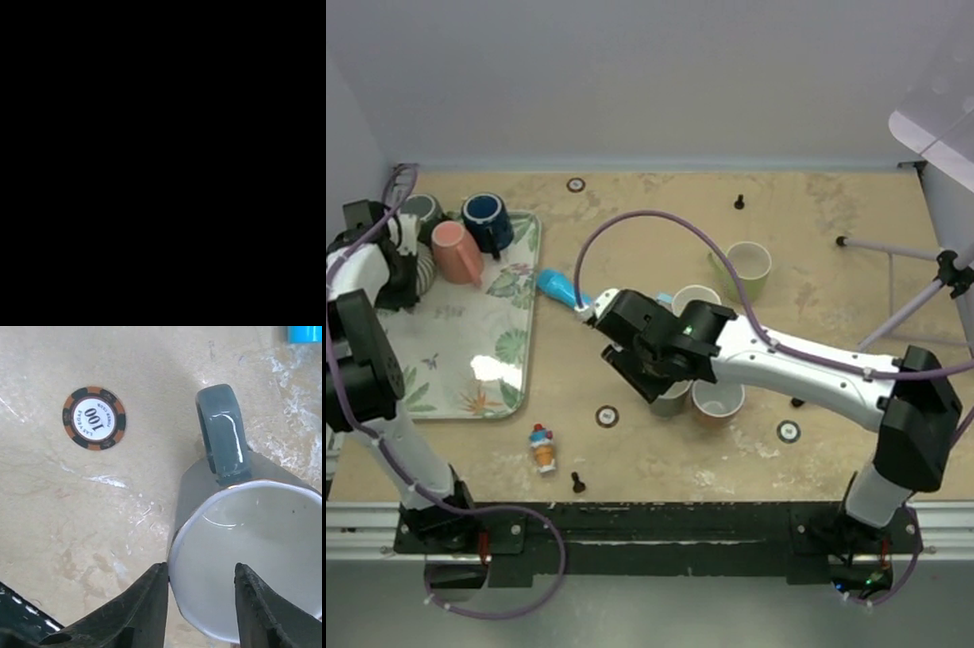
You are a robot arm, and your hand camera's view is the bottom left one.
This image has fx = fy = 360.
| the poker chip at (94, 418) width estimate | 1.6 inches |
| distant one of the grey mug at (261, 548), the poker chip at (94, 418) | the poker chip |
